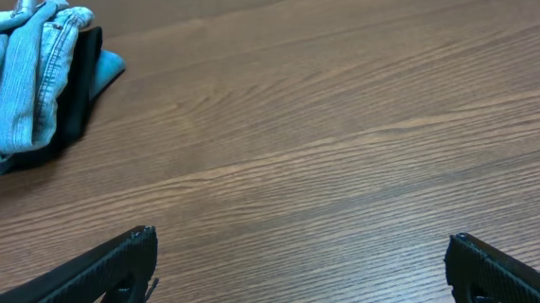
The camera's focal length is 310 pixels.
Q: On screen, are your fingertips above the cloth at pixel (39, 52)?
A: No
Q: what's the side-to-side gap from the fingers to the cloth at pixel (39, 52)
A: Left 27.9 cm
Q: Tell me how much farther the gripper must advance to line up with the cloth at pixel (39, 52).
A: 25.5 cm
